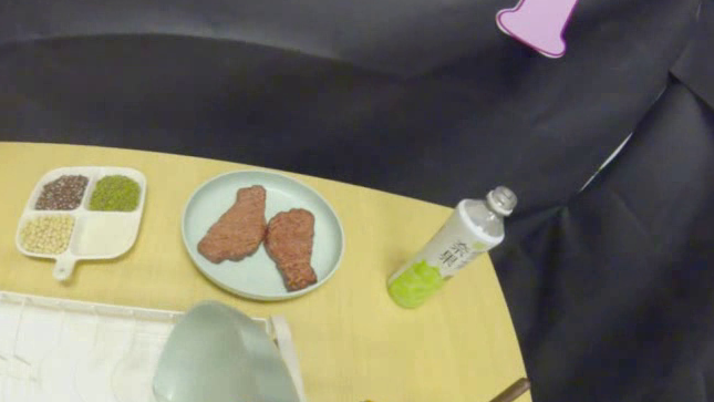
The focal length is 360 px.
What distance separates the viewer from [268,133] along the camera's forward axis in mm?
603

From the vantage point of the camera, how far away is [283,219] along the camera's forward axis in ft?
1.497

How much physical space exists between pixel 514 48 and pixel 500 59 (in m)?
0.038

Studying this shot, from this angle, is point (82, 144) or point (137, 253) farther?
point (82, 144)

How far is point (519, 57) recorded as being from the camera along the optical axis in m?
0.533

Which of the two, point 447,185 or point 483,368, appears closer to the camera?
point 483,368

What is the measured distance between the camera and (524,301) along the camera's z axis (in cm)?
88.3

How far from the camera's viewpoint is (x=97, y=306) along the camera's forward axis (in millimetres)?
274

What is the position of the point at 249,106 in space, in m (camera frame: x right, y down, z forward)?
(-0.169, -0.186, 0.557)

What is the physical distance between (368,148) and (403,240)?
20.6cm

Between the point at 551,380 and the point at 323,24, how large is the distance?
1.039 m

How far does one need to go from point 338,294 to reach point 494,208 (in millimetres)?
237

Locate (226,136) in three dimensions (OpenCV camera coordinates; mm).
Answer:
(-221, -137, 590)

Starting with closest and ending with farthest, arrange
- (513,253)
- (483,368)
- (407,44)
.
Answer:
1. (483,368)
2. (407,44)
3. (513,253)

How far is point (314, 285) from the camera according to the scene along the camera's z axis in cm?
40.5

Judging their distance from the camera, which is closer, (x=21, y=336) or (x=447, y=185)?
(x=21, y=336)

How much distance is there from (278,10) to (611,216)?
0.821 m

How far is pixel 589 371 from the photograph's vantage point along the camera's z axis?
0.652 meters

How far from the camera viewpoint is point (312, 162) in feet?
2.177

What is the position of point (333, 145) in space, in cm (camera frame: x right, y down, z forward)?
(-4.0, -11.7, 64.6)

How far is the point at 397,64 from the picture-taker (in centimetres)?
53.9

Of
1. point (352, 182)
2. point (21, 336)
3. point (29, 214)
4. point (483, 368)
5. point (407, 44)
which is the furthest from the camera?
point (352, 182)
